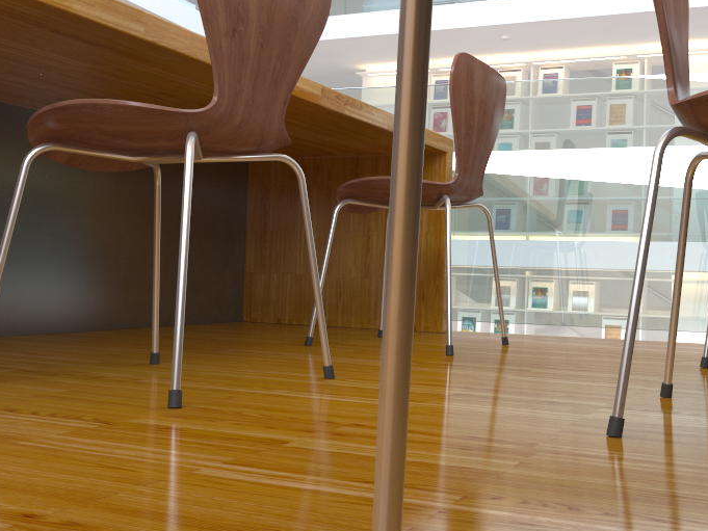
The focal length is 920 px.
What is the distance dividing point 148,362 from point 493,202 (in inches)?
58.2

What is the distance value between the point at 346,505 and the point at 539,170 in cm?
227

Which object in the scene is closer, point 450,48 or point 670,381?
point 670,381

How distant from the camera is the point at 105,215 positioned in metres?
2.54

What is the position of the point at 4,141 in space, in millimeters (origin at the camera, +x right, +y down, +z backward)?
(-830, -295, -2225)

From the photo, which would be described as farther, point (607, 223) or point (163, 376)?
point (607, 223)

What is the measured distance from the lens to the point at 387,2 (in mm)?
8366

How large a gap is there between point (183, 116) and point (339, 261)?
5.71ft

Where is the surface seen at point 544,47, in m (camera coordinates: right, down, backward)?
(1.77, -2.04, -8.47)

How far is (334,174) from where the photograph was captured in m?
3.01

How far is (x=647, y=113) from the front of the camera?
2730mm

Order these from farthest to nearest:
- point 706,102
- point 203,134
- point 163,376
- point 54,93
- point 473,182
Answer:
point 473,182
point 54,93
point 163,376
point 203,134
point 706,102

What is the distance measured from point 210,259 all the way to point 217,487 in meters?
2.26

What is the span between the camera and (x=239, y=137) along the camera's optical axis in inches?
54.5

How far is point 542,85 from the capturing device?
2.85m

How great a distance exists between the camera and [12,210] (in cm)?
136

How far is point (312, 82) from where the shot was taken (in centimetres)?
207

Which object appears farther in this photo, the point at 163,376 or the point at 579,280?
the point at 579,280

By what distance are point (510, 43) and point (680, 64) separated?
742 cm

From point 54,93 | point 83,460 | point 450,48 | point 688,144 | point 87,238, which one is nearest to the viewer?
point 83,460

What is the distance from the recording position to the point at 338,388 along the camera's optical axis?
142cm

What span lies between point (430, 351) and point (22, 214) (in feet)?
3.44

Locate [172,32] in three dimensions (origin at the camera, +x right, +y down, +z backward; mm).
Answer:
(-318, -409, -1621)
